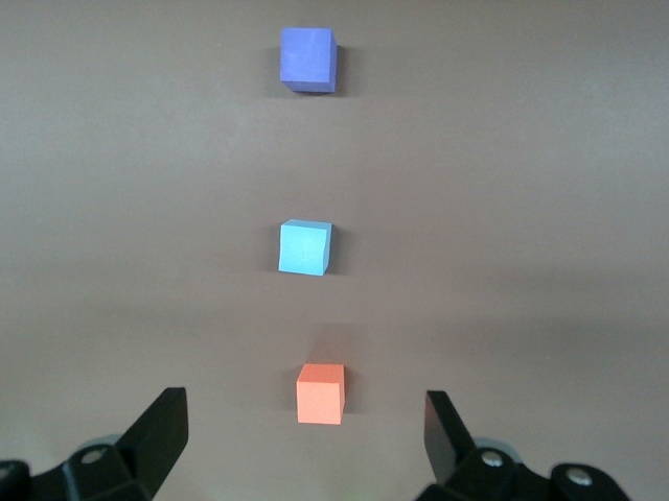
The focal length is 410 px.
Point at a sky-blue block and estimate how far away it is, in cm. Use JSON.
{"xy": [305, 239], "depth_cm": 51.2}
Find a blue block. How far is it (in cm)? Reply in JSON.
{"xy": [307, 47], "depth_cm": 47.5}
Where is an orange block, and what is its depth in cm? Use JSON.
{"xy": [321, 380], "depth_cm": 56.8}
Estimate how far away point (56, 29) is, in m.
0.557
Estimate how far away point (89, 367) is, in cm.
65.5
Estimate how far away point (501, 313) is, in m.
0.567
